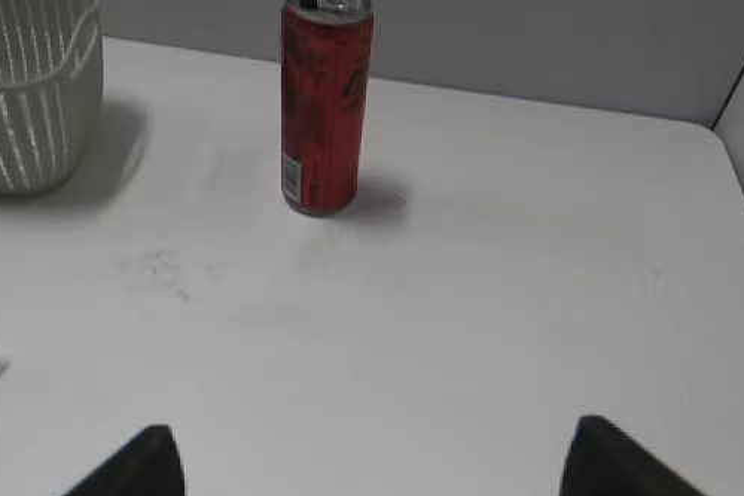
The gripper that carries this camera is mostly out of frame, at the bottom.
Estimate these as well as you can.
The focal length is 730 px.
> Are the gripper fingertips closer than 0.21 m to the basket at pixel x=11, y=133? Yes or no?
No
